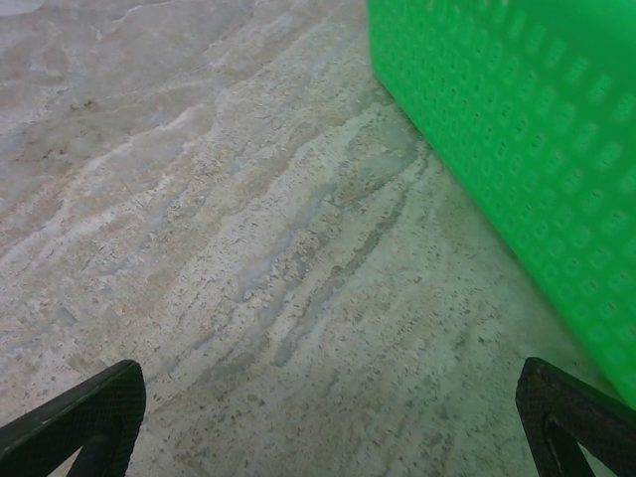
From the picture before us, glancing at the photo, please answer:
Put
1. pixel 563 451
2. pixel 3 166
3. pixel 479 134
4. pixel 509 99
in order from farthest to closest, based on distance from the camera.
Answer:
pixel 3 166 > pixel 479 134 > pixel 509 99 > pixel 563 451

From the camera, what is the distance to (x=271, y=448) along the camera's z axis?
0.366 ft

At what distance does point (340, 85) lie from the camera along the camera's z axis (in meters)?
0.21

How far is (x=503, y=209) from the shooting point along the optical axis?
0.14m

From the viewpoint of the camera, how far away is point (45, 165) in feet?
0.55

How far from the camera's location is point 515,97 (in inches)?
4.28

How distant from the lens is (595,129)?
0.287 feet

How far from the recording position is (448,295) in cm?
14.3

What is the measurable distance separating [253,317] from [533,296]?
0.10 metres

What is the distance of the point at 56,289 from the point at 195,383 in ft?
0.20

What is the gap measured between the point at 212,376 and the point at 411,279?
0.255ft

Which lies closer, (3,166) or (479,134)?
(479,134)

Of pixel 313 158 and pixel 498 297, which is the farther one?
pixel 313 158

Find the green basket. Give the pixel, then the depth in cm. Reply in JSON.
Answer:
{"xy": [517, 119], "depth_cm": 11.2}

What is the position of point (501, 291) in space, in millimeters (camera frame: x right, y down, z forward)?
(67, 20, 145)

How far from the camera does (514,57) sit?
0.10 metres

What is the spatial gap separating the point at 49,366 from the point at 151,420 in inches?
1.52

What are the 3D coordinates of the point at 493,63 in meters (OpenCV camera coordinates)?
(0.049, -0.051, 0.111)
